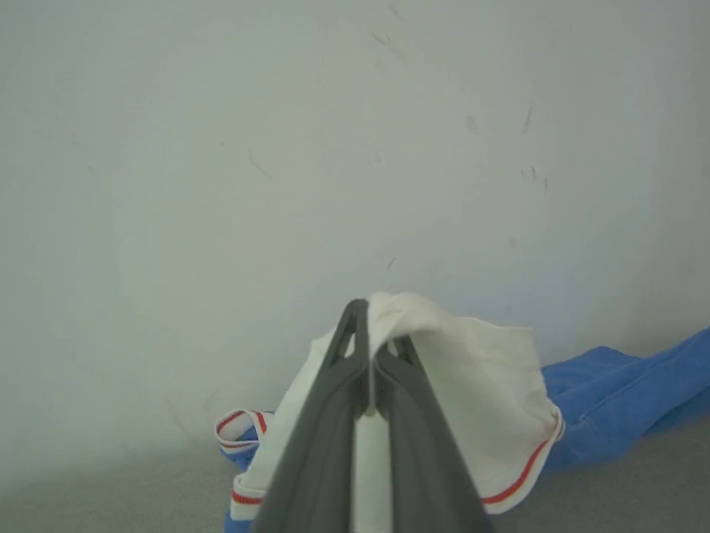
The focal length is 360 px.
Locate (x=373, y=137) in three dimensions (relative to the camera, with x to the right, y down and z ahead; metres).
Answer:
(0.016, -0.109, 0.308)

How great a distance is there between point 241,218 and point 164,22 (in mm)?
147

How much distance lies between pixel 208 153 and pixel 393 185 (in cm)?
15.4

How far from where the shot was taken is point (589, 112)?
1.102ft

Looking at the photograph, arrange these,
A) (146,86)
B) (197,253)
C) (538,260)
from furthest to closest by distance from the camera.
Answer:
(538,260)
(197,253)
(146,86)

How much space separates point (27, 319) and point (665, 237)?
2.267ft

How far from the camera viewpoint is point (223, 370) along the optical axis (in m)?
0.387

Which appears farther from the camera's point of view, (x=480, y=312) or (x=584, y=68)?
(x=480, y=312)

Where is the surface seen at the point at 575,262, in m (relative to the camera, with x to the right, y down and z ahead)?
(0.259, -0.004, 0.415)

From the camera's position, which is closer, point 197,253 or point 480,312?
point 197,253

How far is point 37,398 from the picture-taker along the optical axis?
1.221 feet

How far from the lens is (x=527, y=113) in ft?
1.062

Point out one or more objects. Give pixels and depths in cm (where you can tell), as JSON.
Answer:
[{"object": "white sleeve", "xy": [475, 371]}, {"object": "scuffed pale wall", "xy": [282, 149], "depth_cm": 30.0}]

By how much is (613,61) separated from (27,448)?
2.288 ft

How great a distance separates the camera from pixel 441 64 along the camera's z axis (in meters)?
0.293

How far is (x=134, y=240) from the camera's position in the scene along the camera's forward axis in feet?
1.028

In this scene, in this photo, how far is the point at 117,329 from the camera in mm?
351

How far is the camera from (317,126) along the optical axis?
297 millimetres
